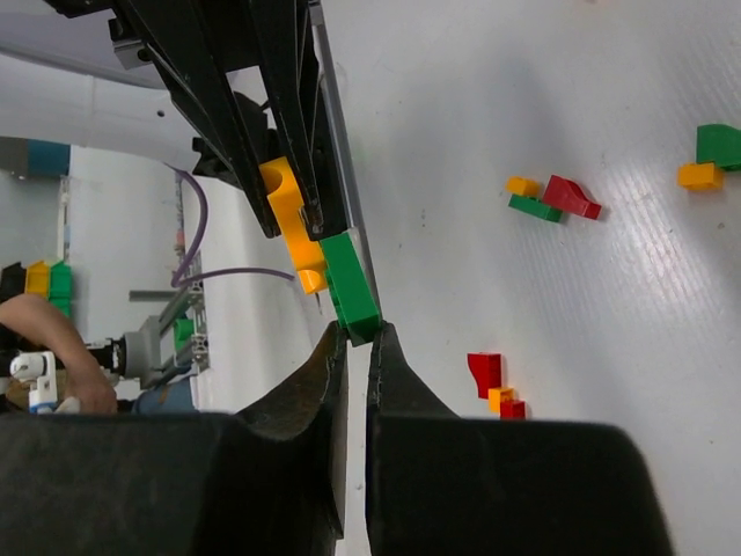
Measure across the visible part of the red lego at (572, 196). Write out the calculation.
True size ≈ 3.4 cm
Endpoints: (546, 188), (600, 206)
Size in the image = sqrt((600 - 546)^2 + (206 - 188)^2) = 57 px
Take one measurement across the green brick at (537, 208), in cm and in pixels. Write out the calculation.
True size ≈ 3.5 cm
Endpoints: (510, 198), (560, 217)
Size in the image = sqrt((560 - 510)^2 + (217 - 198)^2) = 53 px
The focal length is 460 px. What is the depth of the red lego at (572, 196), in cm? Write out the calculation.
Distance from the camera = focal length * true size / size in the image = 460 * 3.4 / 57 = 27.4 cm
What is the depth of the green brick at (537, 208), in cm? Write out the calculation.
Distance from the camera = focal length * true size / size in the image = 460 * 3.5 / 53 = 30.4 cm
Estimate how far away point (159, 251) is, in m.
2.174
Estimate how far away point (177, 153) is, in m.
0.433
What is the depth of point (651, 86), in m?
0.258
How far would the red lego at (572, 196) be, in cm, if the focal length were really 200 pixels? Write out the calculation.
Distance from the camera = focal length * true size / size in the image = 200 * 3.4 / 57 = 11.9 cm
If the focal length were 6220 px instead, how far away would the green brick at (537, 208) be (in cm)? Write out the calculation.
Distance from the camera = focal length * true size / size in the image = 6220 * 3.5 / 53 = 410.8 cm
